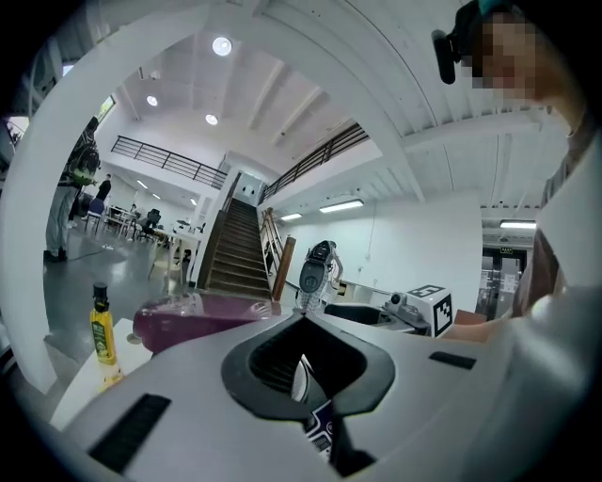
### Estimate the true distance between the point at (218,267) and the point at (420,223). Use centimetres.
Around 383.8 centimetres.

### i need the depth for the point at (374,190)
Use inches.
Around 104.1 inches.

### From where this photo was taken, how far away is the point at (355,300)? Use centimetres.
Around 271.5 centimetres.

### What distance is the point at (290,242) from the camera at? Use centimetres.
Around 282.6 centimetres.

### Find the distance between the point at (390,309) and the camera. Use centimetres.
Around 20.8 centimetres.

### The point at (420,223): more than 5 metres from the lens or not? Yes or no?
No.

